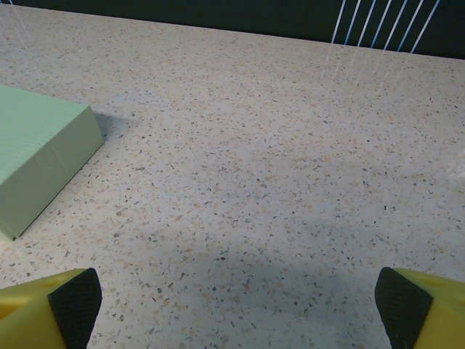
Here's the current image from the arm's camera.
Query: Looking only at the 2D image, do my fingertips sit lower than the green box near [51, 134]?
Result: yes
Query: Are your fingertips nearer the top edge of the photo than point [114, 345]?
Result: yes
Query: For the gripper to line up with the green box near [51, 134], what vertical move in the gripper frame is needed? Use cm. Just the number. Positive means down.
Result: -1.0
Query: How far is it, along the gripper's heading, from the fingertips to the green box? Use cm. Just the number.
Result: 12.5
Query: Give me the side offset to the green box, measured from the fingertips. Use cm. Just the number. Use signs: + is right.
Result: -13.2
